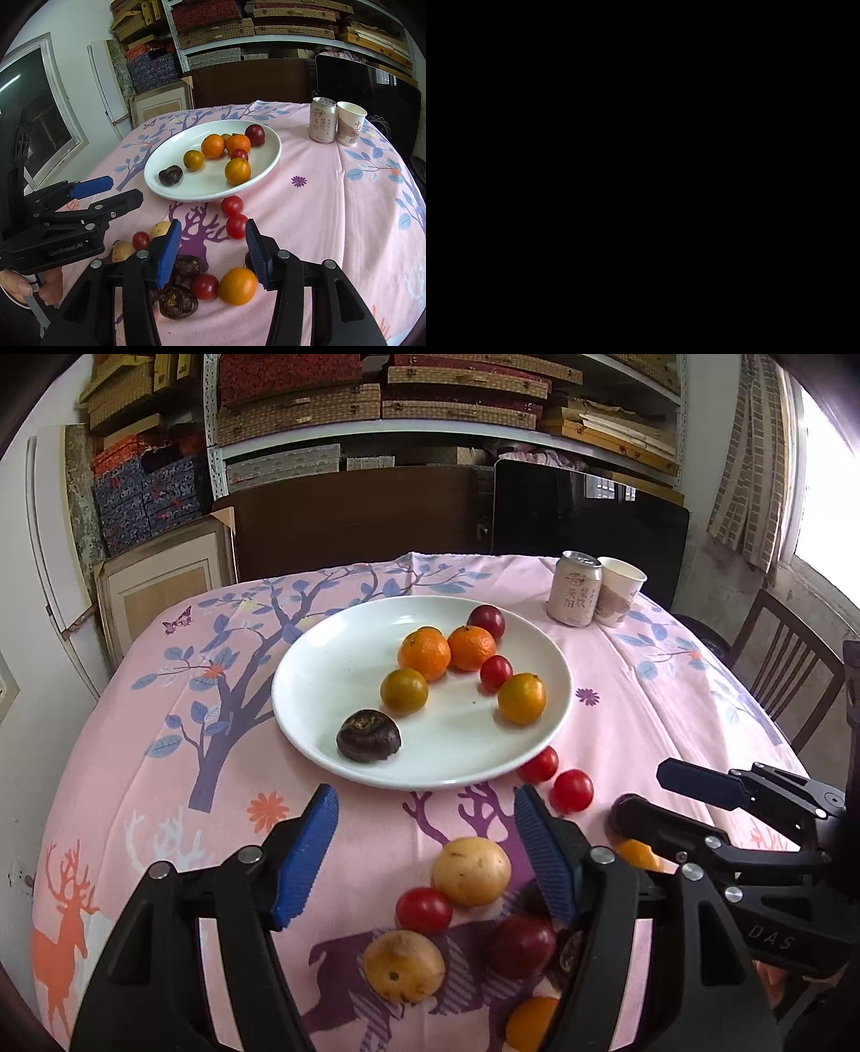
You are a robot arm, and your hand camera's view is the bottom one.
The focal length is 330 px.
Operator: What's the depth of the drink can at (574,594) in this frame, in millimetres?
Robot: 365
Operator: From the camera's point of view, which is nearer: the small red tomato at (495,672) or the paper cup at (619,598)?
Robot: small red tomato
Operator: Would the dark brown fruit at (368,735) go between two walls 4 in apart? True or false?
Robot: True
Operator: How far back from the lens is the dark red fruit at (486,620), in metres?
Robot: 0.314
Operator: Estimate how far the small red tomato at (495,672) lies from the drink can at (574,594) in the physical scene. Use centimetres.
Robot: 19.6
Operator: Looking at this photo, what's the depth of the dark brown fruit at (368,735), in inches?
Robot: 8.7
